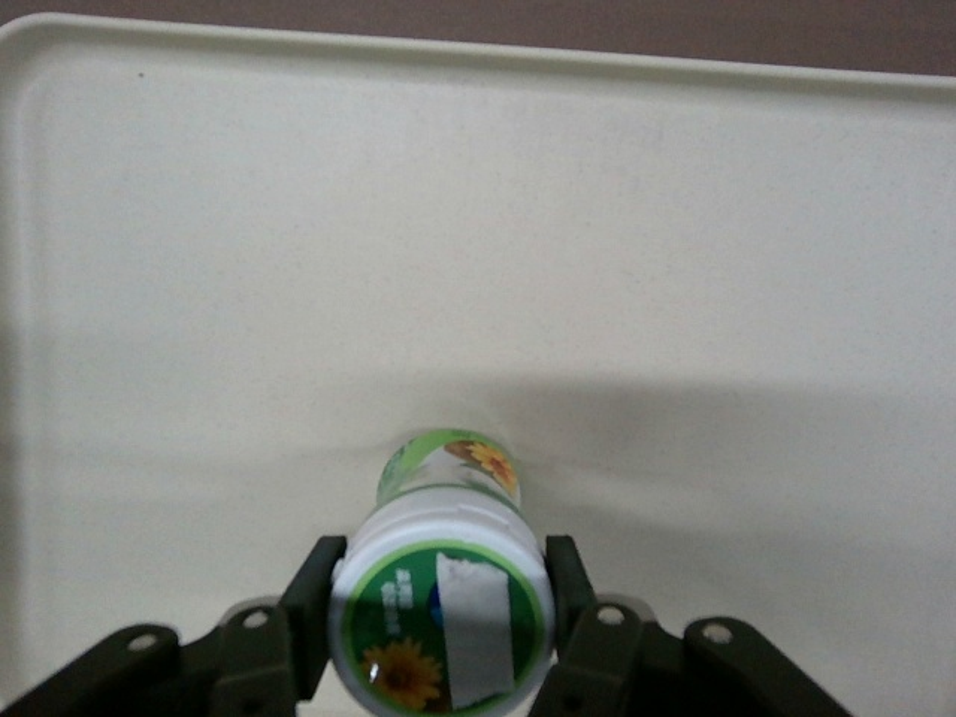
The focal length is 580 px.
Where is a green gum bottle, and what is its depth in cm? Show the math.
Location: (444, 599)
Edges: (336, 572), (545, 572)
Apparent span = 545 - 336 = 209 px
Real span ≈ 4.7 cm
Distance = focal length * real span / apparent span = 580 * 4.7 / 209 = 13.0 cm
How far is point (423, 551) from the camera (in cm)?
12.8
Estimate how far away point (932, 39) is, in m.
0.189
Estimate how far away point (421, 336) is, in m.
0.206
